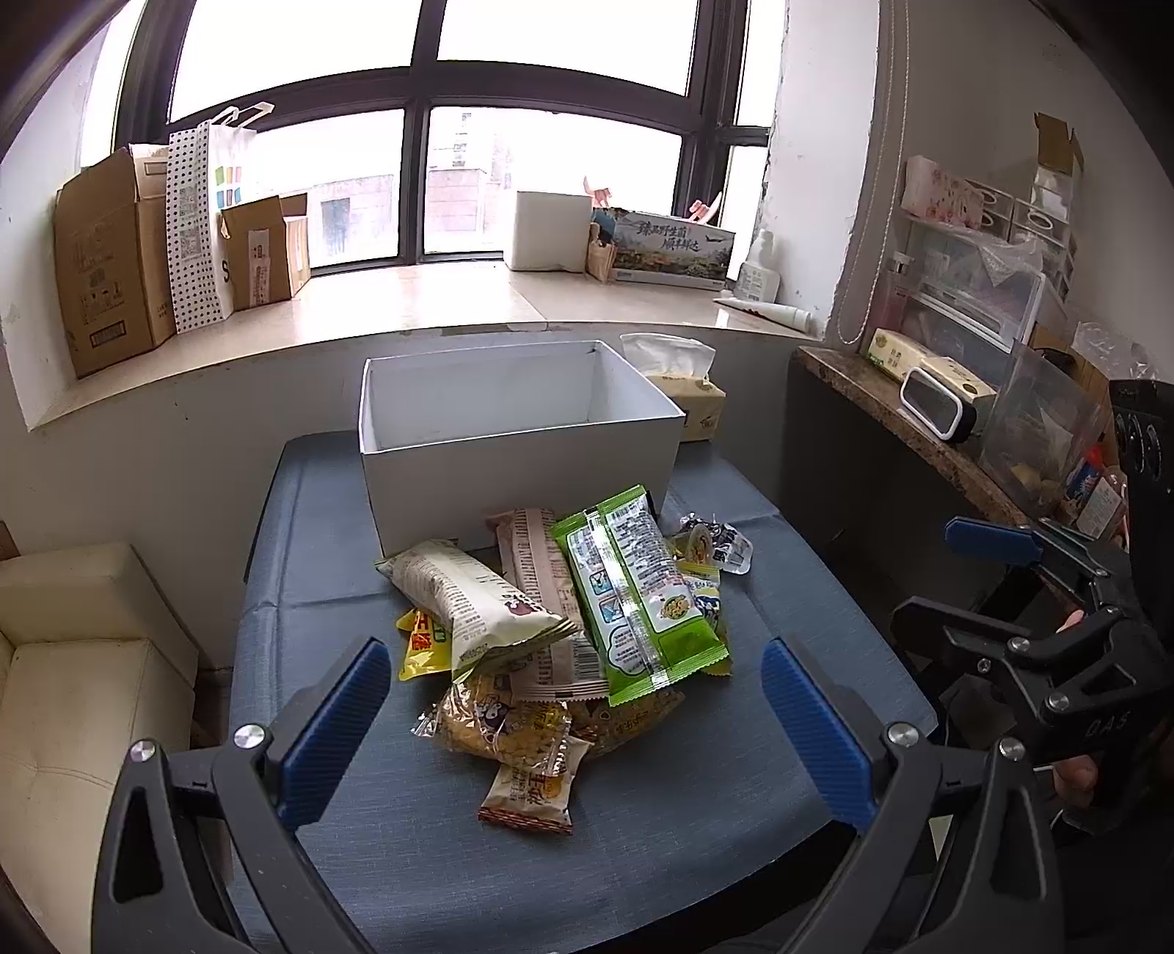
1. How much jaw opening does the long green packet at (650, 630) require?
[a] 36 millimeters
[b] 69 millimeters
b
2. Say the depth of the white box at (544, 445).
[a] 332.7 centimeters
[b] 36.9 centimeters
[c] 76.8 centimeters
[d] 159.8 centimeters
b
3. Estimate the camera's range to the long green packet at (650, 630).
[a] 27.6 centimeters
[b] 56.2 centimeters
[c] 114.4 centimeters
a
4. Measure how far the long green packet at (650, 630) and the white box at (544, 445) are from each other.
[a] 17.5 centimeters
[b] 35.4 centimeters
a
